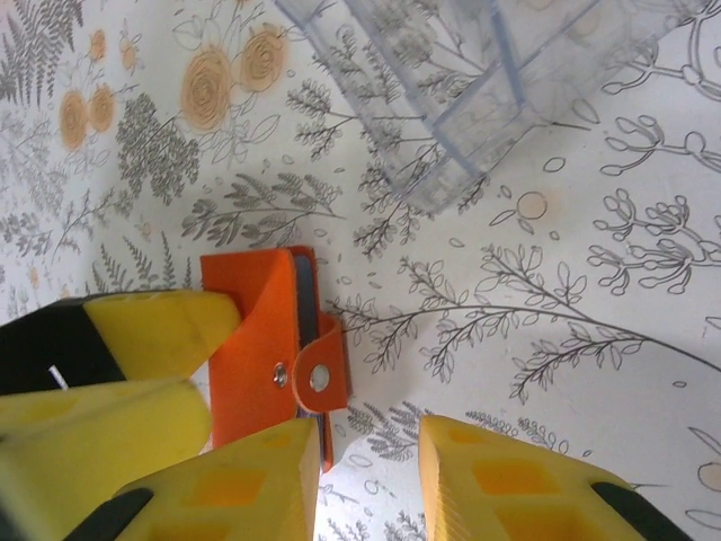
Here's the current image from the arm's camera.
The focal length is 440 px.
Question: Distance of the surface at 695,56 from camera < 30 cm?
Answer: Yes

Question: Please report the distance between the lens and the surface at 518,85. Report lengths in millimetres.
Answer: 138 mm from the camera.

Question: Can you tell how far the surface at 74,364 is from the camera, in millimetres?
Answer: It's roughly 180 mm from the lens.

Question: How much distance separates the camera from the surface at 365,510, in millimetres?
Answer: About 185 mm.

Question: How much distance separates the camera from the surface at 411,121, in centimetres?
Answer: Estimated at 16.0 cm.

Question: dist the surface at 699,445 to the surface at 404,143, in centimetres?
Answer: Roughly 12.9 cm in a straight line.

